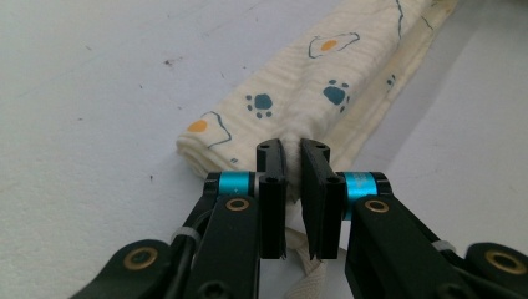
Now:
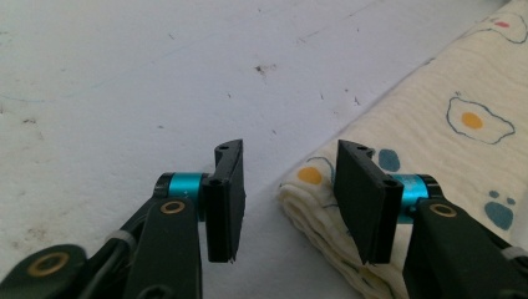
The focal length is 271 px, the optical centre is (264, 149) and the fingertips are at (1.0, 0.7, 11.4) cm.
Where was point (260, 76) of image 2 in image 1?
[169, 68]
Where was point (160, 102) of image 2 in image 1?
[79, 100]
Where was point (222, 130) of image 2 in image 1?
[135, 113]
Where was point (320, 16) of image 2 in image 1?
[223, 13]
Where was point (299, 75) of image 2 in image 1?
[203, 62]
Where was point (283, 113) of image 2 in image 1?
[188, 93]
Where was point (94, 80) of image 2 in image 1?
[18, 91]
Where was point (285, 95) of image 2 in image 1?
[190, 79]
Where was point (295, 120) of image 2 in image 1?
[199, 96]
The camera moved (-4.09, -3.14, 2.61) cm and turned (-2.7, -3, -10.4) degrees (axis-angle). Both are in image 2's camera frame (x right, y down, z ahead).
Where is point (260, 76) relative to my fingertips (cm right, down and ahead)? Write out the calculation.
Match in image 1: (169, 68)
Lens distortion: small
Corrected for the turn = (169, 68) rotated by (2.7, 3, 10.4) degrees = (200, 41)
Shift in x = 200 - 260 = -60 px
Pixels from centre = 200 - 264 = -64 px
Depth = (focal length * move right - pixels from centre * move ahead) / shift = (271 * (-4.09) - (-64) * 2.61) / (-60) = (-1108.39 - (-167.04)) / (-60) = -941.35 / (-60) = 15.7 cm
Right of the camera = (x - centre x) * depth / focal length = (260 - 264) * 15.7 / 271 = -0.2 cm
Down from the camera = (y - centre y) * depth / focal length = (76 - 149) * 15.7 / 271 = -4.2 cm
Offset = (right, down, depth) - fingertips = (-0.2, -4.2, 15.7) - (1.0, 0.7, 11.4) = (-1.2, -4.9, 4.3) cm
Between the fingers? no
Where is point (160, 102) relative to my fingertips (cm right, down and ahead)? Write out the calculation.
Match in image 1: (79, 100)
Lens distortion: small
Corrected for the turn = (79, 100) rotated by (2.7, 3, 10.4) degrees = (110, 58)
Shift in x = 110 - 160 = -50 px
Pixels from centre = 110 - 264 = -154 px
Depth = (focal length * move right - pixels from centre * move ahead) / shift = (271 * (-4.09) - (-154) * 2.61) / (-50) = (-1108.39 - (-401.94)) / (-50) = -706.45 / (-50) = 14.1 cm
Right of the camera = (x - centre x) * depth / focal length = (160 - 264) * 14.1 / 271 = -5.4 cm
Down from the camera = (y - centre y) * depth / focal length = (102 - 149) * 14.1 / 271 = -2.4 cm
Offset = (right, down, depth) - fingertips = (-5.4, -2.4, 14.1) - (1.0, 0.7, 11.4) = (-6.4, -3.1, 2.7) cm
Between the fingers? no
